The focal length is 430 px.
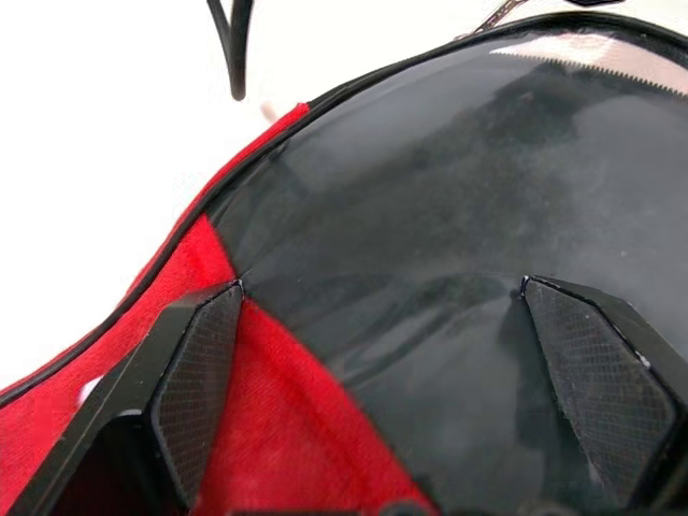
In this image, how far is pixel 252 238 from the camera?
115 mm

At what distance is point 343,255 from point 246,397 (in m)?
0.042

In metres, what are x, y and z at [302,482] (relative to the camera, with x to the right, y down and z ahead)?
(-0.007, 0.045, 0.084)

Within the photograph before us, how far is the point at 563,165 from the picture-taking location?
0.379ft

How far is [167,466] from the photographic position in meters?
0.064

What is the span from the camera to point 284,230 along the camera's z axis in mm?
114

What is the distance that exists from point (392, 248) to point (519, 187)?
0.039m

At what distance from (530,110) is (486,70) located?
1.9cm

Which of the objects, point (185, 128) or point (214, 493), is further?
point (185, 128)

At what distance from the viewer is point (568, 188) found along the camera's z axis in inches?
4.43

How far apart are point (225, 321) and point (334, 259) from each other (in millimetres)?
33

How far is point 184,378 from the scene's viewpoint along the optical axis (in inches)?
2.72

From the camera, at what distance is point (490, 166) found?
0.117m

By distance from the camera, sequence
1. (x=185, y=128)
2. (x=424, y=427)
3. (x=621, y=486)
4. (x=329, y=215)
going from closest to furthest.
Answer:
(x=621, y=486)
(x=424, y=427)
(x=329, y=215)
(x=185, y=128)

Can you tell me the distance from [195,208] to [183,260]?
17 mm

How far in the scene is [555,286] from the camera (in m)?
0.090

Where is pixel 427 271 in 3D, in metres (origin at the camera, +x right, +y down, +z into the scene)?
(0.023, 0.003, 0.107)

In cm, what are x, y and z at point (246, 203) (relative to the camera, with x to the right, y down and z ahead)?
(-2.6, -1.5, 11.9)

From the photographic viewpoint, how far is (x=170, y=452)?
6.3 centimetres

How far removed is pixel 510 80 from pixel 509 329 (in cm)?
7.8

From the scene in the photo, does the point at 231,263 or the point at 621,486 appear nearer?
the point at 621,486

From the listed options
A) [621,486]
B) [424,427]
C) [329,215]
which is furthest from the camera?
[329,215]

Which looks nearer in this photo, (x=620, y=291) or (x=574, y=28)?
(x=620, y=291)
